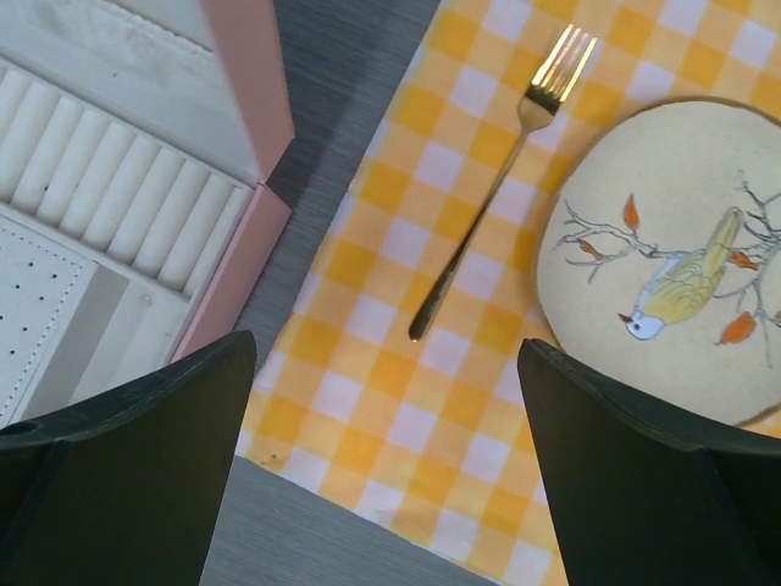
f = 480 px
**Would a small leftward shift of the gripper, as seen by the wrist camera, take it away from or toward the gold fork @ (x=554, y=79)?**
away from

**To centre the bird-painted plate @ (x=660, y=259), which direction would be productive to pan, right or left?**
right

